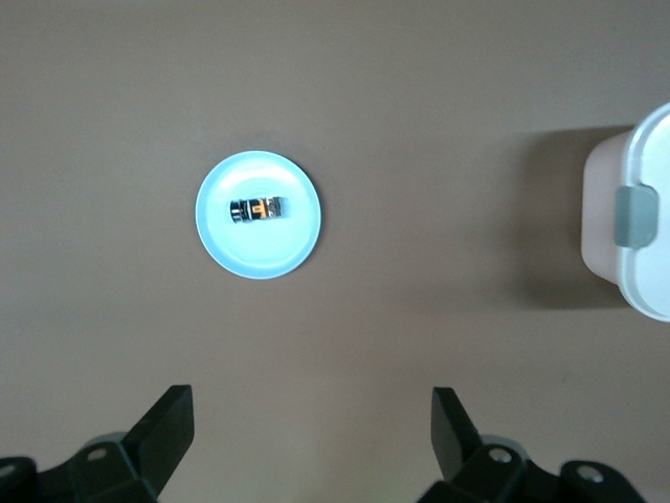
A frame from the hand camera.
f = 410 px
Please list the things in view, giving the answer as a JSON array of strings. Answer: ["plate", "small cylindrical item", "container with a clip", "gripper fingers"]
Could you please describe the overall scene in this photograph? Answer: The photograph looks down on a plain, greyish surface holding a round, light blue plate with a small black and orange cylindrical item on it. A white container with a grey-blue clip is partly visible at the right edge. Two dark gripper fingers extend into view from the bottom.
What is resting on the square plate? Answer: The plate is round; a small cylindrical item rests on it.
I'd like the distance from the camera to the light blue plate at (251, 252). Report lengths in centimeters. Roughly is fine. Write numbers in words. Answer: Sixty-one centimetres.
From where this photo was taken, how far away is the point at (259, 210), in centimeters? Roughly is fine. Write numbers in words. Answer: Fifty-seven centimetres.
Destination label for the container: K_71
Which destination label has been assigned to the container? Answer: The container has been assigned the destination label K_71.
